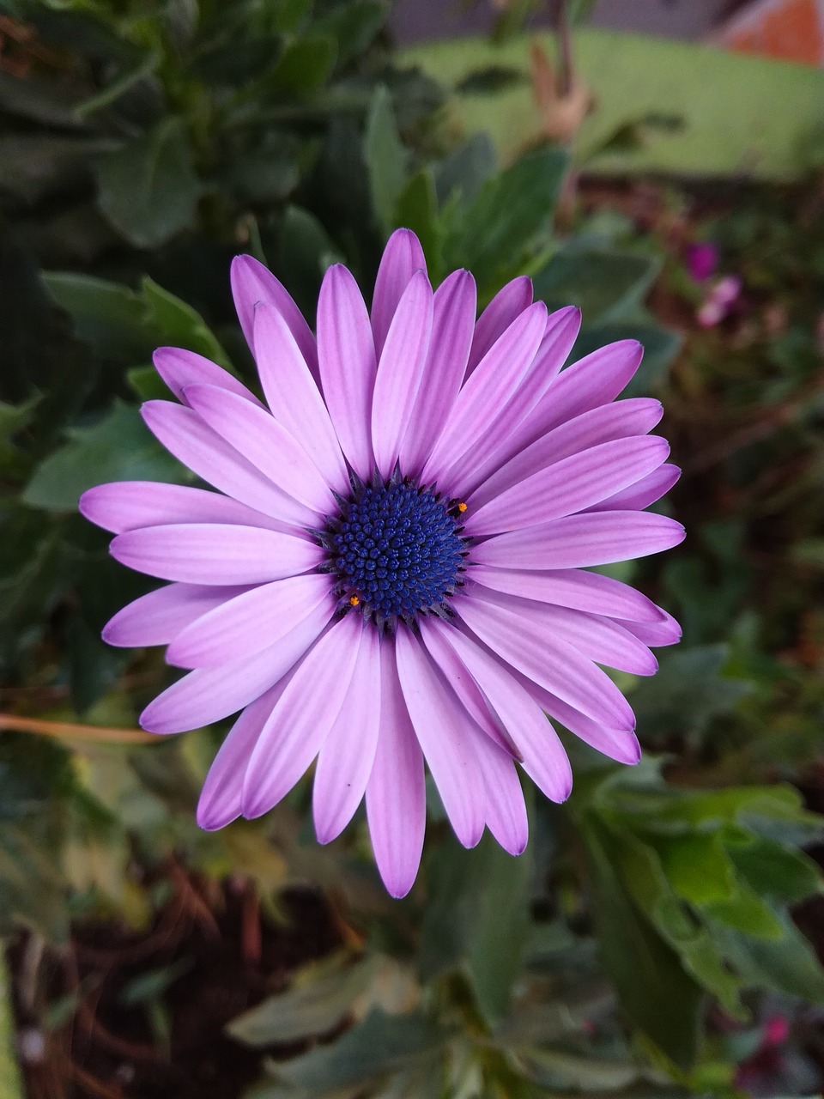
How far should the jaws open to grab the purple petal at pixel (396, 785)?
5 millimeters
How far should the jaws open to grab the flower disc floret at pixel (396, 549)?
14 millimeters
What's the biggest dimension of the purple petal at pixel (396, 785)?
24 millimeters
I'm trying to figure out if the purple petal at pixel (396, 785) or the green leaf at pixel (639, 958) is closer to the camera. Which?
the purple petal
